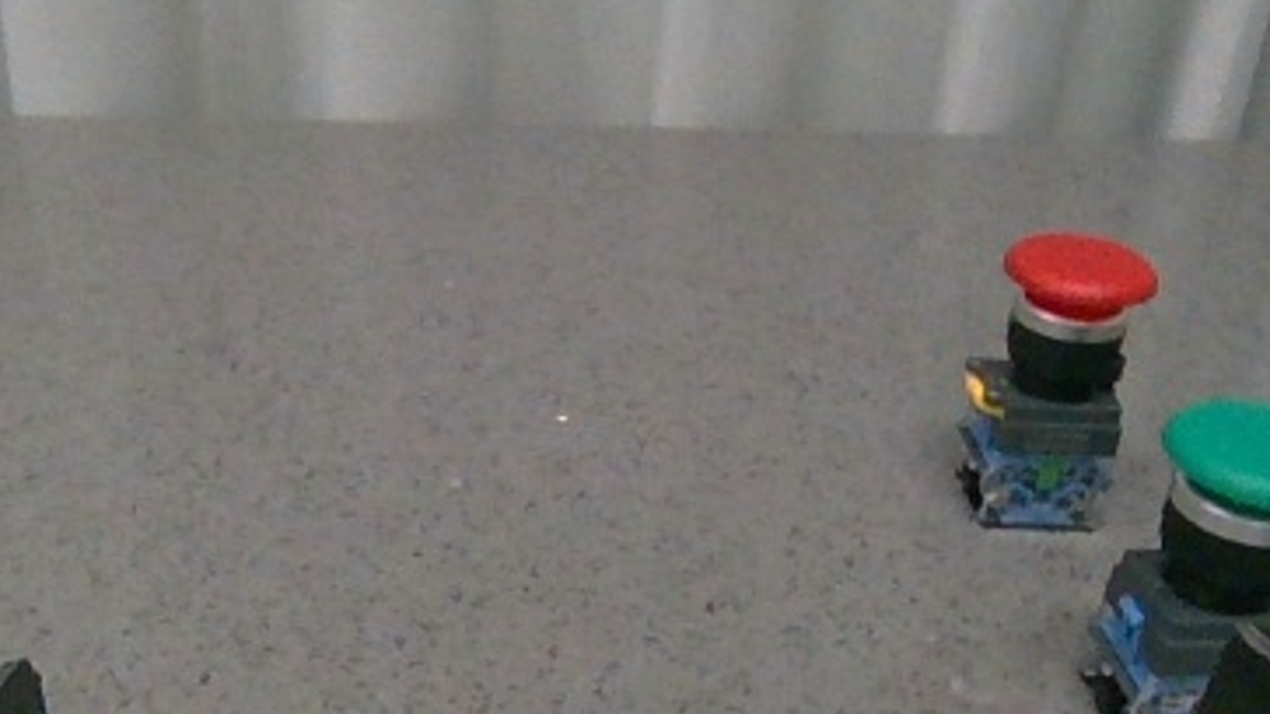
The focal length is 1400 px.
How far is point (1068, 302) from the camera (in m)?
0.355
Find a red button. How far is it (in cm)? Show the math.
Position in the image: (1082, 278)
Opposite edges: (1012, 276), (1156, 276)
Size in the image = 1156 − 1012 = 144 px
Real size ≈ 3.6 cm
Distance from the camera = focal length × real size ÷ size in the image = 1400 × 3.6 ÷ 144 = 35.0 cm
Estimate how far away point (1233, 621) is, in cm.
29.1
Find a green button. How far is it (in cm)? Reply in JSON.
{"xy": [1247, 453], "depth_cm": 28.1}
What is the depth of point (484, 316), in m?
0.508
